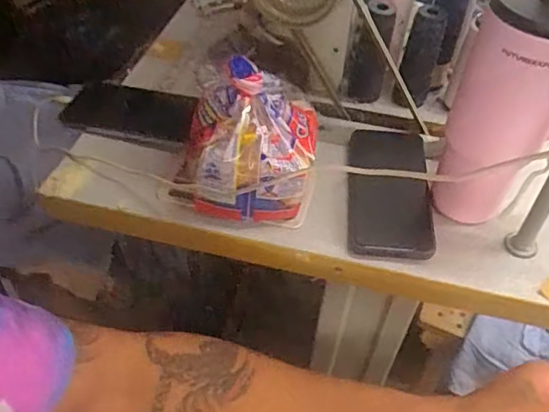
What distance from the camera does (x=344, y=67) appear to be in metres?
0.641

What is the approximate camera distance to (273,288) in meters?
1.196

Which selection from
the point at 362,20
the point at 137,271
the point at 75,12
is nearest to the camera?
the point at 362,20

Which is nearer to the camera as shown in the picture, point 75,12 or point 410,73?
point 410,73

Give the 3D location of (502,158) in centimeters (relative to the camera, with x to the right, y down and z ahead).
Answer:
(20.4, -4.3, 48.2)

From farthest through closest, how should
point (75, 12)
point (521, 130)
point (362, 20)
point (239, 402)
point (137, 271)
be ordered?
point (137, 271) → point (75, 12) → point (362, 20) → point (521, 130) → point (239, 402)

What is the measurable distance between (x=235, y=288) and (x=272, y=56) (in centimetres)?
68.2

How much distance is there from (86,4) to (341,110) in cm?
53.2

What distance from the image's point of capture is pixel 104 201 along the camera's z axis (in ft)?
1.754

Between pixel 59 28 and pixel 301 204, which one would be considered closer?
pixel 301 204

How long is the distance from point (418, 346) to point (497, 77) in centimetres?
51.1

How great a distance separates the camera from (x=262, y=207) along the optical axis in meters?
0.507

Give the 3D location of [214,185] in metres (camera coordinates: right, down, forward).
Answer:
(-0.055, -0.019, 0.499)

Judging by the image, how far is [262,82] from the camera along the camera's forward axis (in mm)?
498

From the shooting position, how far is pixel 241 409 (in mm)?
384

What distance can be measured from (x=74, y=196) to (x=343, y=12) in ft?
1.088

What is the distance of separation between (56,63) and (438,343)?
77.7 cm

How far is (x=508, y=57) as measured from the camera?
1.322 feet

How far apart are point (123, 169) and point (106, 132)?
0.228 ft

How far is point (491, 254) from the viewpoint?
51.8 centimetres

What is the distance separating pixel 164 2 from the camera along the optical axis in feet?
2.822

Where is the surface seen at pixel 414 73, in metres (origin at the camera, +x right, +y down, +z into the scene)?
(0.164, -0.156, 0.635)

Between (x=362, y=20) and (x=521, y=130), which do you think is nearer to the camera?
(x=521, y=130)
